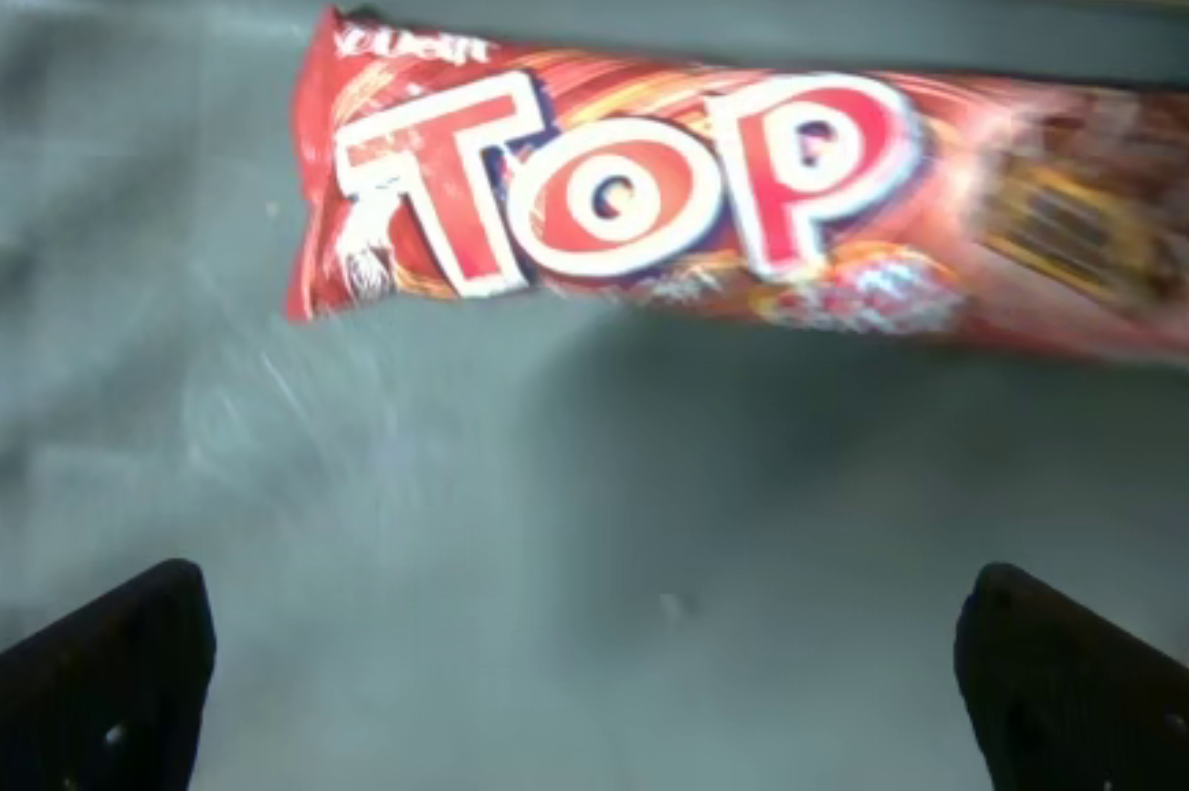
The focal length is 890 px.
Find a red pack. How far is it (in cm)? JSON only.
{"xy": [1056, 217], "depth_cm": 14.3}
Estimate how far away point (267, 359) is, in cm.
16.4
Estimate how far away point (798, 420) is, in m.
0.16
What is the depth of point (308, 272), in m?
0.15
